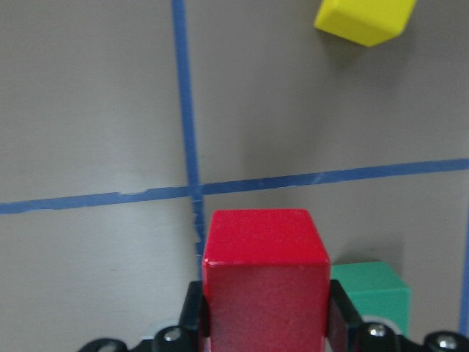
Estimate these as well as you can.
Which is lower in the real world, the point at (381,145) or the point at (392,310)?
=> point at (381,145)
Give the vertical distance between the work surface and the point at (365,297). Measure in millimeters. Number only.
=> 50
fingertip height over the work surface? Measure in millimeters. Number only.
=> 135
